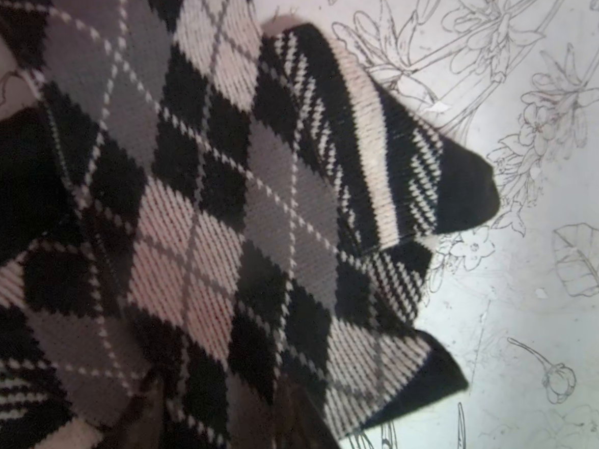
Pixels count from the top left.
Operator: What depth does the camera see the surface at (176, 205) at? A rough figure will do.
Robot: 9 centimetres.
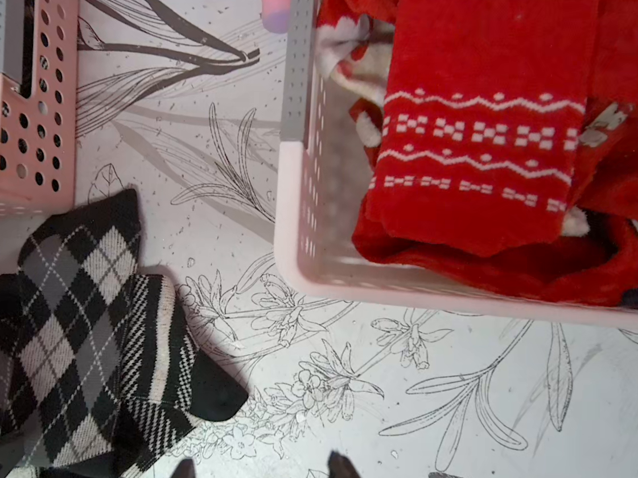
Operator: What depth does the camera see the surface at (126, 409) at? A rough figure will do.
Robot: 23 centimetres.
